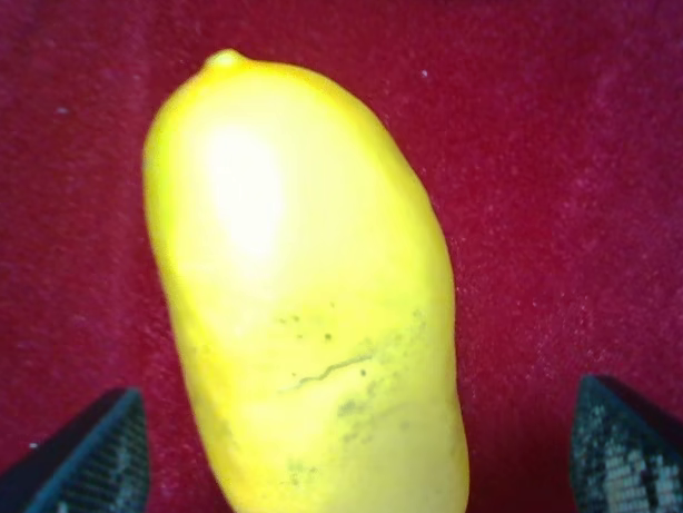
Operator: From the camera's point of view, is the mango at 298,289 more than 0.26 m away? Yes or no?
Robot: No
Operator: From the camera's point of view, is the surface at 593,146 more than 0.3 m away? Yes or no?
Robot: No
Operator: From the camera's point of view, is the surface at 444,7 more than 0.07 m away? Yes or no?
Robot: Yes
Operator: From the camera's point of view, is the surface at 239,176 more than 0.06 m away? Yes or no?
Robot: Yes
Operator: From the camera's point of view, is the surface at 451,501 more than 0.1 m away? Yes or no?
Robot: Yes
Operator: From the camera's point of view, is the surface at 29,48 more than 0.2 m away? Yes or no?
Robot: No
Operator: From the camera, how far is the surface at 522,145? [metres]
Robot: Roughly 0.177 m
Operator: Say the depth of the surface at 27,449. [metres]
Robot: Roughly 0.170 m
